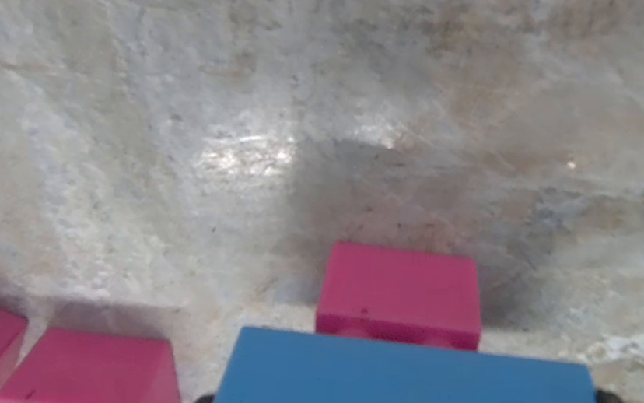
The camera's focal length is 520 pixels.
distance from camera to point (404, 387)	9.0 cm
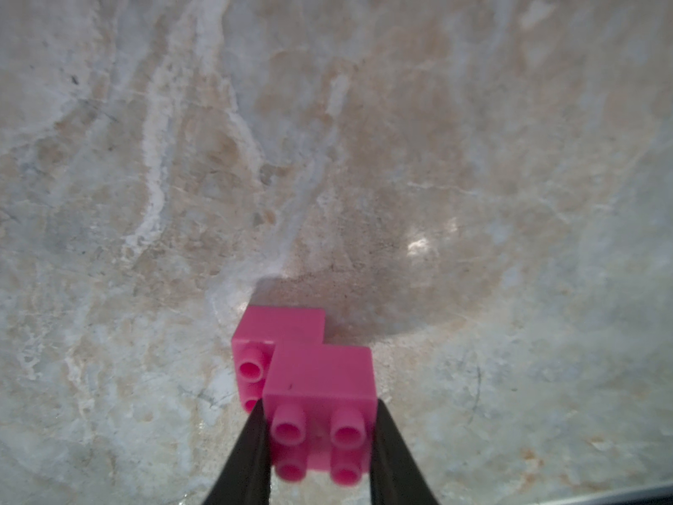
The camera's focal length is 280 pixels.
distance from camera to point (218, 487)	6.0 cm
